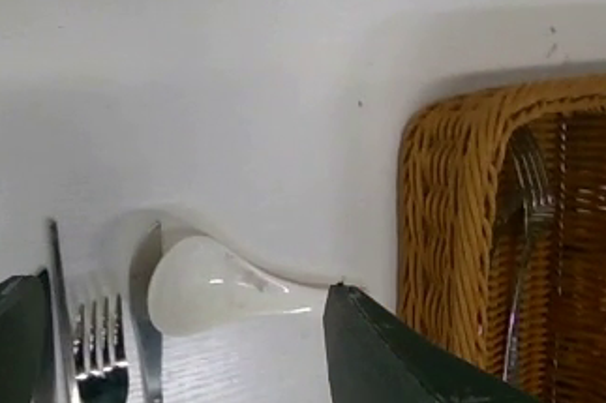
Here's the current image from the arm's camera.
(1) Would the slim steel knife at (147, 253) be on the left or right hand side of a person facing the camera head-on?
Solution: right
(2) If the photo is revealed on screen with an upward wipe, which of the fork at (102, 368) or the slim steel knife at (147, 253) shows up first?
Solution: the fork
(3) Pulling the fork at (102, 368) toward the side edge of the photo it's closest to: left or right?
Solution: left
